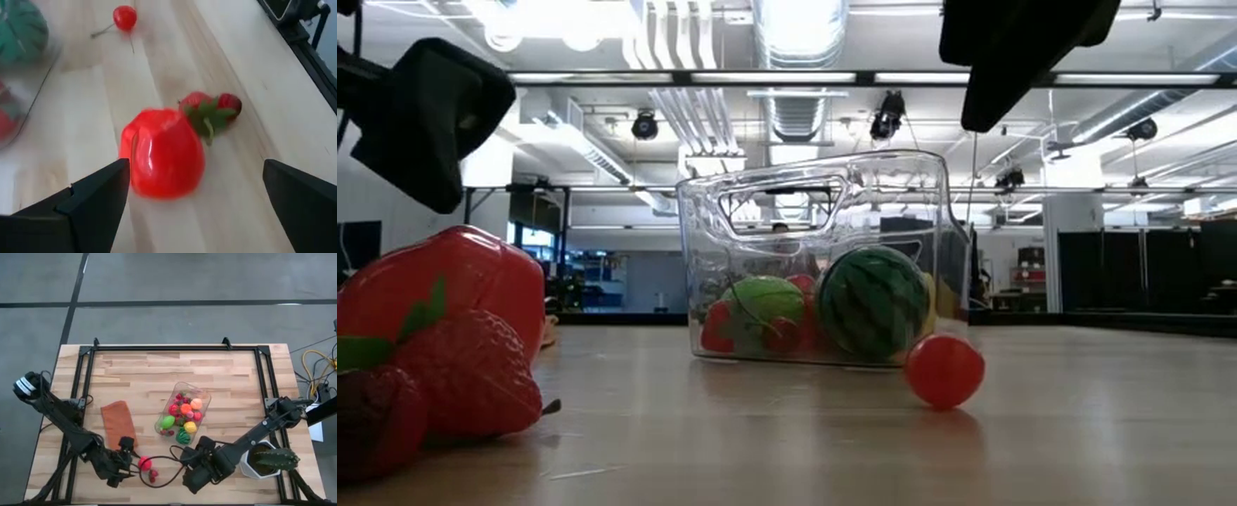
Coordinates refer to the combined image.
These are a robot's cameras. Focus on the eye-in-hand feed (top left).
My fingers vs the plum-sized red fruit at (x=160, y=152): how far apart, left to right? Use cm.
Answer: 2.0 cm to the left.
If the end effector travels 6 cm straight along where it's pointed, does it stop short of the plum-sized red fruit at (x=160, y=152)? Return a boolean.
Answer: False
